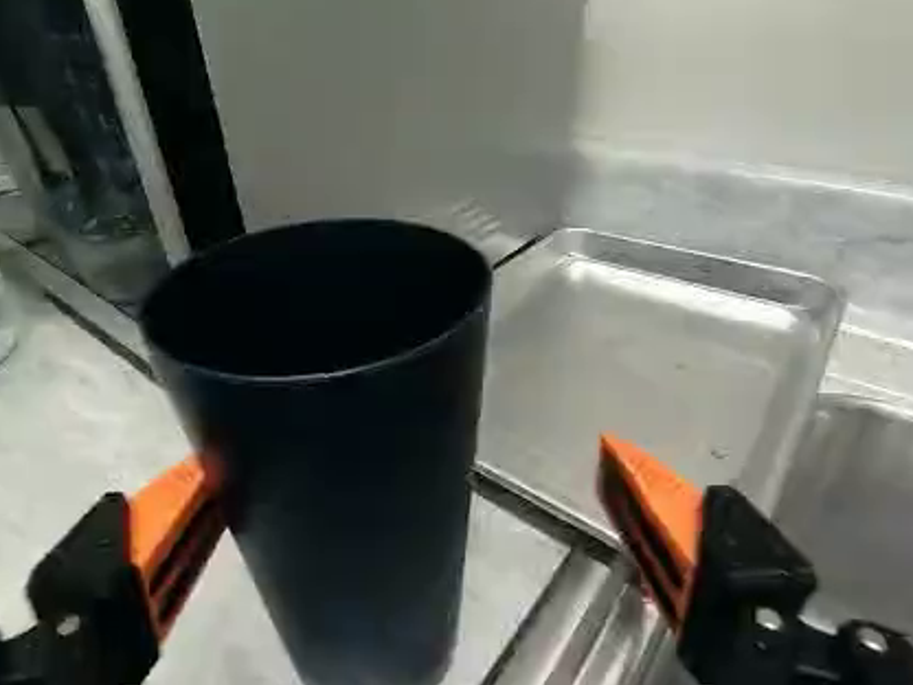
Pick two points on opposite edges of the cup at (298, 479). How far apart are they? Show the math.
Actual size: about 13.6 cm
Endpoints: (283, 637), (324, 220)
Apparent size = sqrt((324 - 283)^2 + (637 - 220)^2) = 419 px
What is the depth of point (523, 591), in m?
0.240
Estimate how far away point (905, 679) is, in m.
0.098
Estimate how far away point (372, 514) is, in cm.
12.9
